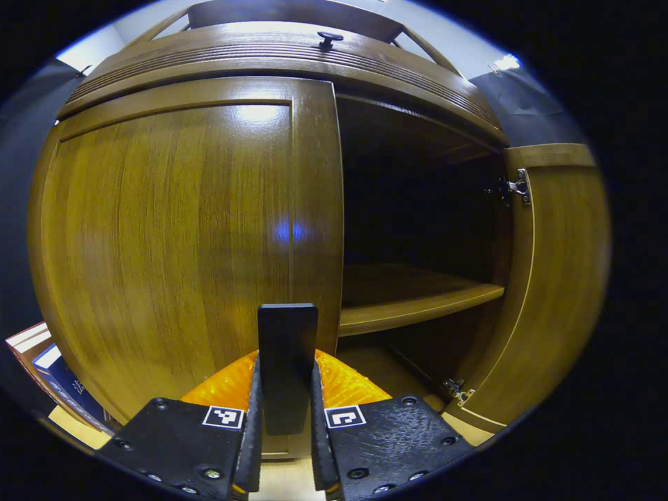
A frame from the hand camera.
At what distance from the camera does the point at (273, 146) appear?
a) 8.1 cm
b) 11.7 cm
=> b
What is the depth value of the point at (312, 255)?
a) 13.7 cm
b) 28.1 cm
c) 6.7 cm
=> a
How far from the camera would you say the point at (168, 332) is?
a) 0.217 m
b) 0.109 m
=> b
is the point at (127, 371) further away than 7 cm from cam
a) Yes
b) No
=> a
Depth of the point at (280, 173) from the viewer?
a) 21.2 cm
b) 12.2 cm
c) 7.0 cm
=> b
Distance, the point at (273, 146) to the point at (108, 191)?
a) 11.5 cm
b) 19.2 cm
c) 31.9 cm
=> a
